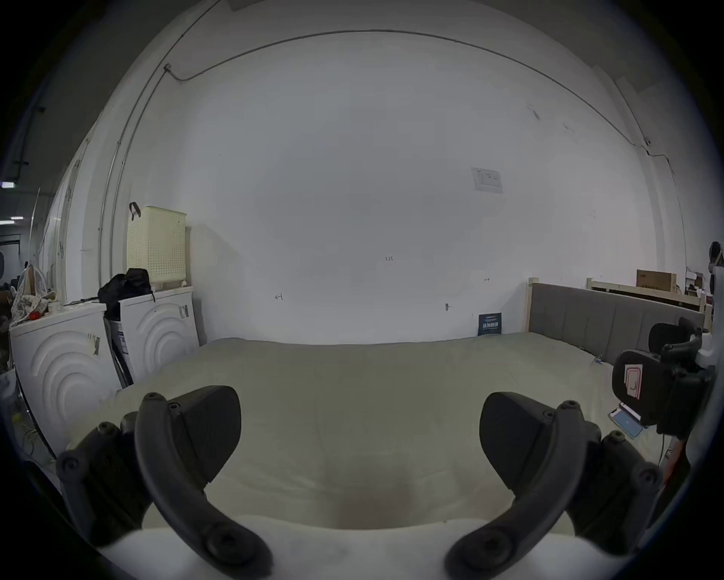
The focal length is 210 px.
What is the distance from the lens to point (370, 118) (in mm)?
1060

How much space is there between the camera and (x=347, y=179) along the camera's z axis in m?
1.11

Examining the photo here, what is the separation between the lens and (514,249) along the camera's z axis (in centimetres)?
113.7

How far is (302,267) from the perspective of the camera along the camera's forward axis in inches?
46.04

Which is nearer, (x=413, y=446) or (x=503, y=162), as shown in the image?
(x=413, y=446)

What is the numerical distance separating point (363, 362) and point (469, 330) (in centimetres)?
71.5

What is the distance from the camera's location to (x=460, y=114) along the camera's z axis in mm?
1043

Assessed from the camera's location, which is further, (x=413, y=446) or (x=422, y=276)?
(x=422, y=276)

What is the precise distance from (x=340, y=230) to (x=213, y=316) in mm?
1024

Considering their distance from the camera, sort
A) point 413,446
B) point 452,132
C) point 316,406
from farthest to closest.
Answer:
point 452,132 > point 316,406 > point 413,446

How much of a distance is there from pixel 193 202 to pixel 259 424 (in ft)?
4.96

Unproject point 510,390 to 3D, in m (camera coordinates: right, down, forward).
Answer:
(0.491, 0.331, 0.548)

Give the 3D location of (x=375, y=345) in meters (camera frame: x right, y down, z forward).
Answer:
(0.070, 0.289, 1.110)

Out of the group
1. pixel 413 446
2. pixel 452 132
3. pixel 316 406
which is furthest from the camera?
pixel 452 132

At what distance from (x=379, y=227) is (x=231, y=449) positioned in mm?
1166

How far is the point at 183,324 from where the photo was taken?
97.9 centimetres

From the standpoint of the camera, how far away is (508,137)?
1049 millimetres

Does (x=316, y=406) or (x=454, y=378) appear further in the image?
(x=454, y=378)

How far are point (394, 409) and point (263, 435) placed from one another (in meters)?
0.37

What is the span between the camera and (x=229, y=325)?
1.22 meters

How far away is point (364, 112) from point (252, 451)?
5.522 feet

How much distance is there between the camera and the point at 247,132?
3.495 feet

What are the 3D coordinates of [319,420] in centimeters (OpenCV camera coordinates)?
(-11.8, 35.4, 50.8)
